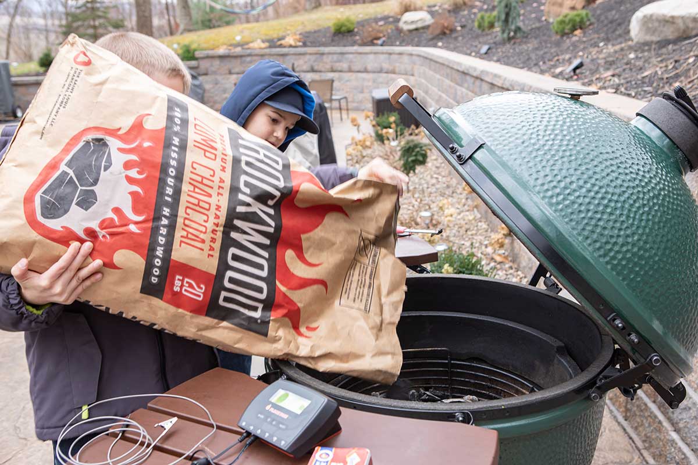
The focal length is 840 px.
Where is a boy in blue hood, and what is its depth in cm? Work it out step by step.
Location: (282, 124)
Edges: (248, 372), (279, 63)
Span in pixels = √((279 − 248)² + (372 − 63)²) = 311 px
Actual span ≈ 75.0 cm
Depth = focal length × actual span / span in pixels = 840 × 75.0 / 311 = 202.6 cm
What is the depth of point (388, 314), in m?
1.711
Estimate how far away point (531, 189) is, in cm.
155.6
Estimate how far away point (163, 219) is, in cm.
154.8
